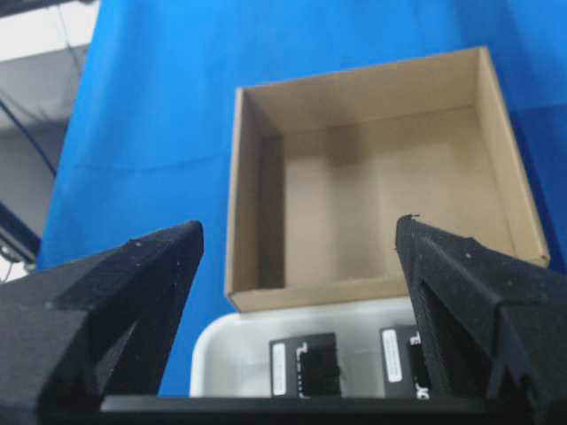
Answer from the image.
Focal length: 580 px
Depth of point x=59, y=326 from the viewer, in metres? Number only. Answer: 0.082
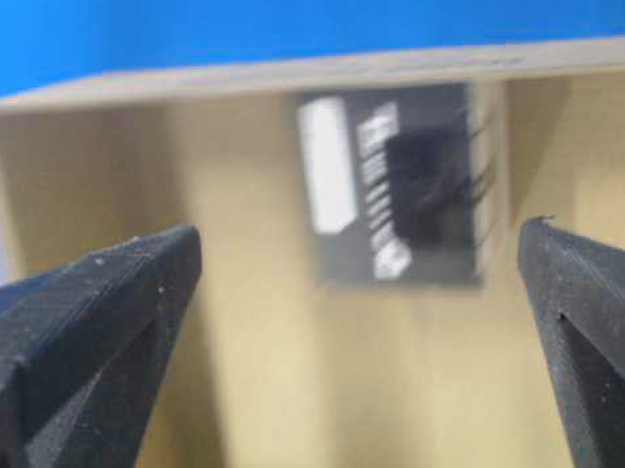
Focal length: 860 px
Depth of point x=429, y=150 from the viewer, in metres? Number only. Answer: 0.221
